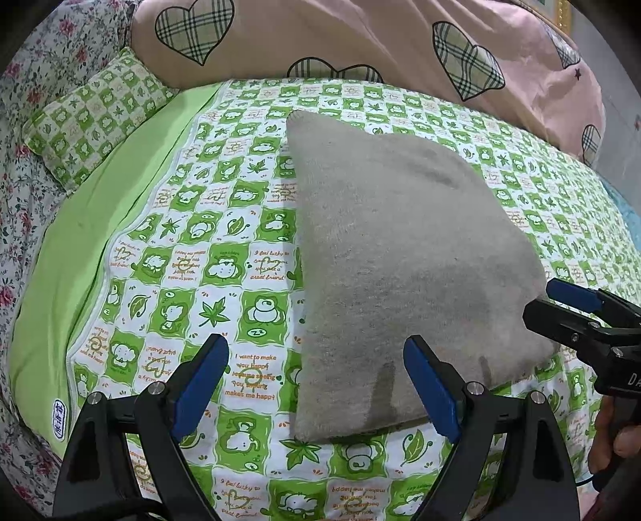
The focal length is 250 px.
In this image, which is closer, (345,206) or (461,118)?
(345,206)

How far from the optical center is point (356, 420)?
0.120 meters

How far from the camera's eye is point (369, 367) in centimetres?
13.0

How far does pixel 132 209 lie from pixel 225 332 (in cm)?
22.3

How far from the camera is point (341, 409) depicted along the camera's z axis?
0.402 ft

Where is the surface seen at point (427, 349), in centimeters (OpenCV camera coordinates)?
(5.0, 3.5, 9.9)

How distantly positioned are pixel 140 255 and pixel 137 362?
112mm

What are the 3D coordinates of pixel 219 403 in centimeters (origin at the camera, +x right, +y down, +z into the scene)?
(-6.8, 9.3, 14.7)

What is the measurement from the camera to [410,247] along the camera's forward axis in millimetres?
153

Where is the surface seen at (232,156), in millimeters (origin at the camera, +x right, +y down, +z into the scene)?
(-112, -154, 299)

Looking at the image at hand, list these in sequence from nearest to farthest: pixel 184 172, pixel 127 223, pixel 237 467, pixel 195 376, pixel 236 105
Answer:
pixel 195 376 < pixel 237 467 < pixel 127 223 < pixel 184 172 < pixel 236 105

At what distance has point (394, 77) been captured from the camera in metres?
0.390

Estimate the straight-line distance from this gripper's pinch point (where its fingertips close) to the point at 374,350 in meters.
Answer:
0.035

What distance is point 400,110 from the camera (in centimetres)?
37.1

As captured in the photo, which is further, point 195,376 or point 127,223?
point 127,223

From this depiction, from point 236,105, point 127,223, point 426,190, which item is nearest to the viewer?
point 426,190

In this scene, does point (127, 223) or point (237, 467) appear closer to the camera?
point (237, 467)

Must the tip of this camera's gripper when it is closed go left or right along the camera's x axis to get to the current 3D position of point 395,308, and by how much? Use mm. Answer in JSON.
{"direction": "right", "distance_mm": 46}

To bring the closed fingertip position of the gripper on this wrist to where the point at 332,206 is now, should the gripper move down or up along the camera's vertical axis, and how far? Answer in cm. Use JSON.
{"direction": "up", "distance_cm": 8.0}

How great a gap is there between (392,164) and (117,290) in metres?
0.292

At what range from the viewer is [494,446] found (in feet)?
0.400

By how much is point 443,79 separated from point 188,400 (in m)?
0.645

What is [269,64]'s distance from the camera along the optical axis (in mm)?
384

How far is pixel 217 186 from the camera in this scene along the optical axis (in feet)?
0.894

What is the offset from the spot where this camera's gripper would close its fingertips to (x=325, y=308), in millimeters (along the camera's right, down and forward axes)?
(6, -13, 11)

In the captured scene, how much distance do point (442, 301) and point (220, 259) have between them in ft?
0.610

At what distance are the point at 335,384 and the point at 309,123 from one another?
258mm
